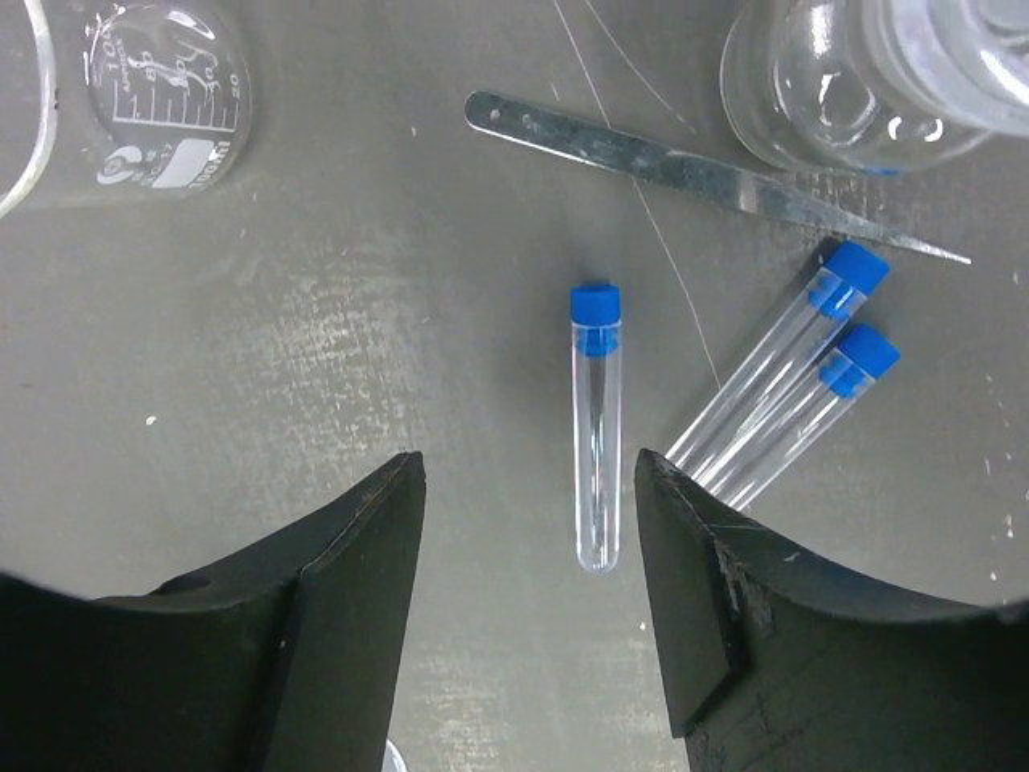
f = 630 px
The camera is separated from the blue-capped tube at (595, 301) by 15.9 centimetres.
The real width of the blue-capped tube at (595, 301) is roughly 1.3 centimetres.
